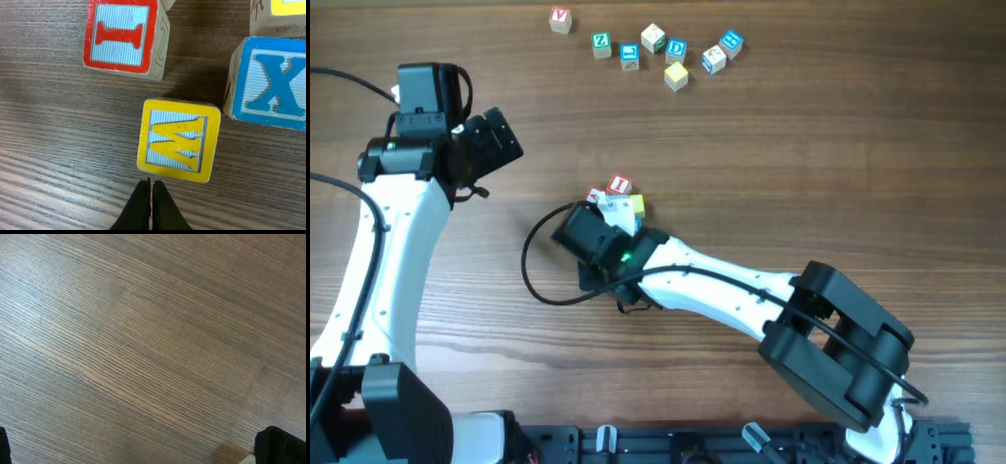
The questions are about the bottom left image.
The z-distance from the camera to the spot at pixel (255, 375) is 27.8 cm.
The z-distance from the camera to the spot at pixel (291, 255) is 29.6 cm.
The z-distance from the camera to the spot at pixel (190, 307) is 27.2 cm.
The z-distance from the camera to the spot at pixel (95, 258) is 26.1 cm.
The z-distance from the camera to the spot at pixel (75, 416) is 24.5 cm.
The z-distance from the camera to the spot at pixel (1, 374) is 23.7 cm.
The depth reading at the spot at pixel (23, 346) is 24.2 cm.
